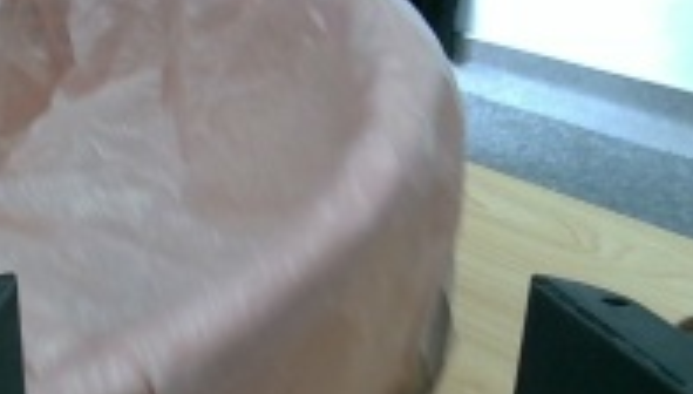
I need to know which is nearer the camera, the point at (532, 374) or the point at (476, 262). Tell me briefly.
The point at (532, 374) is closer.
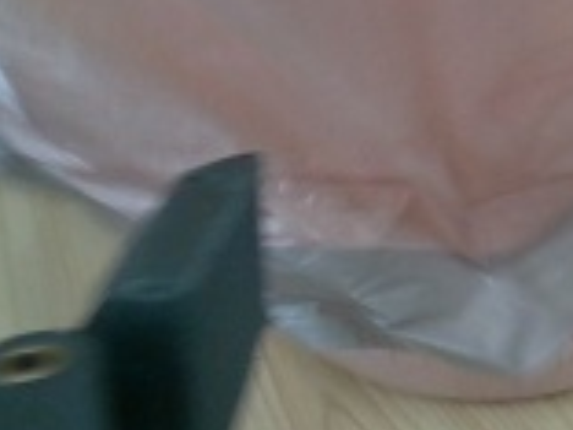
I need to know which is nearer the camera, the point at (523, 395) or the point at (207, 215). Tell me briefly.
The point at (207, 215) is closer.
